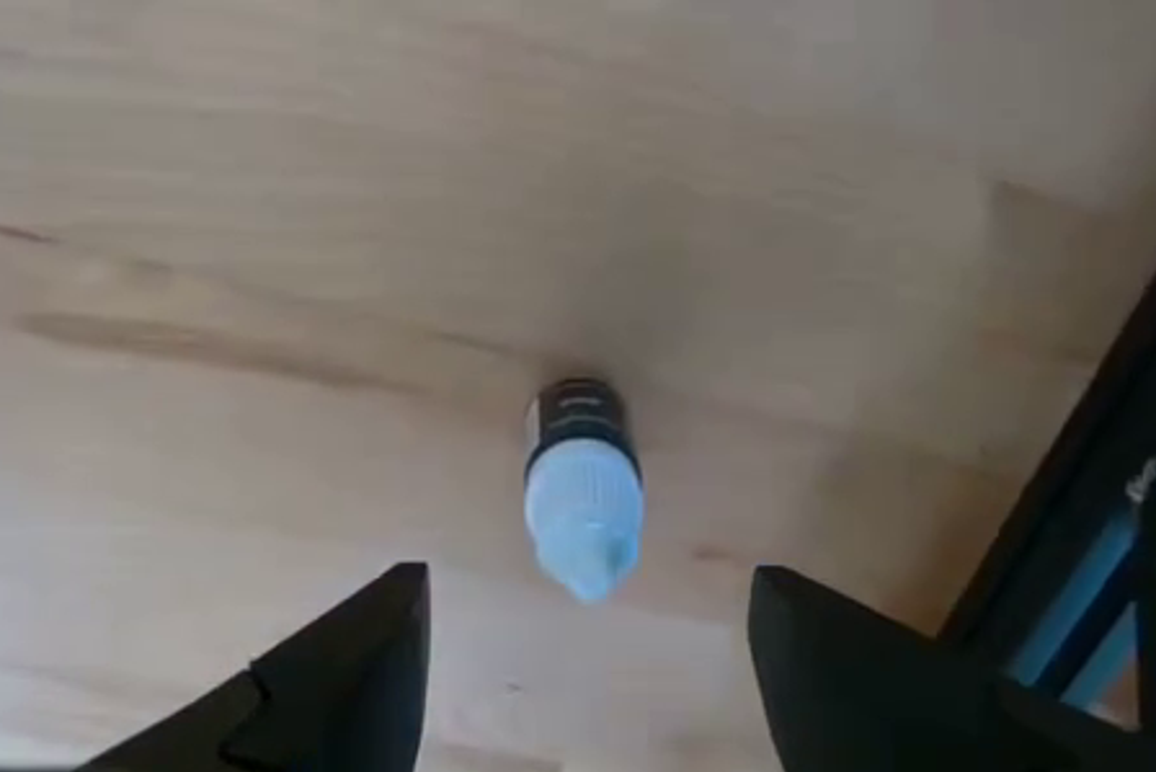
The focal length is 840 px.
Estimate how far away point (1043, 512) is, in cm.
15.2
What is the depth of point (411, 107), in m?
0.13
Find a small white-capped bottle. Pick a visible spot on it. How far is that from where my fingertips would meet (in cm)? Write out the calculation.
Where the fingertips would meet: at (603, 603), depth ≈ 10.9 cm
Small white-capped bottle: at (584, 481), depth ≈ 12.1 cm
Ahead = object depth - fingertip depth = 12.1 - 10.9 = 1.2 cm
Right of the fingertips ≈ -0.2 cm
Down from the fingertips ≈ -1.5 cm
Straight-line distance = √(ahead² + right² + down²) = √(1.2² + (-0.2)² + (-1.5)²) = 1.9 cm
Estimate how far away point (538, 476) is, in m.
0.13
